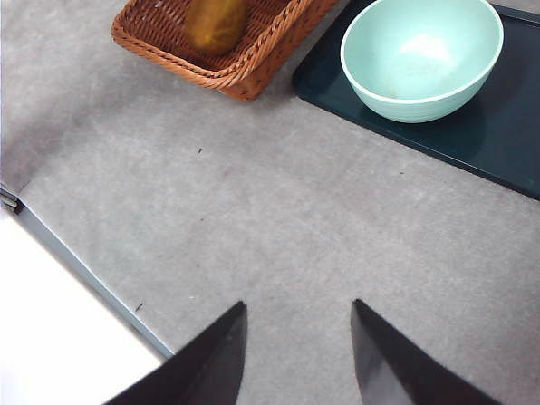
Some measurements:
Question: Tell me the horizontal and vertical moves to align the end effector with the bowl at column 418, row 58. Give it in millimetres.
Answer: right by 109, up by 71

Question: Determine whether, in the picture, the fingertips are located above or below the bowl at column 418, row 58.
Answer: below

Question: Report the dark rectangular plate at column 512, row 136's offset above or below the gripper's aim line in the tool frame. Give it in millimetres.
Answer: up by 14

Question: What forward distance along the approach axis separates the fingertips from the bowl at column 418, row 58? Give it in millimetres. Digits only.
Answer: 293

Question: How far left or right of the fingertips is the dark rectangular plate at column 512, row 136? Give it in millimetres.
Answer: right by 169

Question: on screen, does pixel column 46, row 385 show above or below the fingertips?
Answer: below

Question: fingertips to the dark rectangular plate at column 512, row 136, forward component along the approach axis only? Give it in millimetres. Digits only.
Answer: 220

